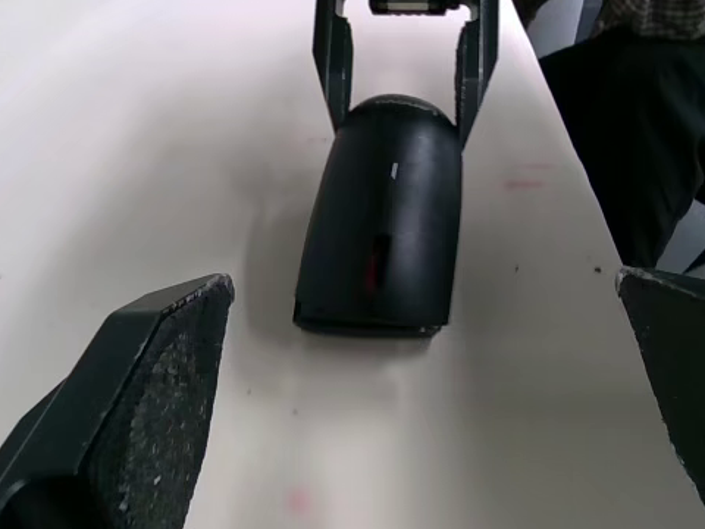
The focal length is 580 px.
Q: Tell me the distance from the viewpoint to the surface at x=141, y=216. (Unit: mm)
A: The surface at x=141, y=216 sits about 291 millimetres away.
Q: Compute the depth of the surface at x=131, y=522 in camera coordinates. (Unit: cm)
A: It's 6.5 centimetres away.
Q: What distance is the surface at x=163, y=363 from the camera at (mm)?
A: 73 millimetres or so.
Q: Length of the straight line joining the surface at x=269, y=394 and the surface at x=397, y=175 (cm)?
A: Approximately 9.2 centimetres.
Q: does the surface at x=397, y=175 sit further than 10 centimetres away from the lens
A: yep
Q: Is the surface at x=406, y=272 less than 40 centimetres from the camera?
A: yep
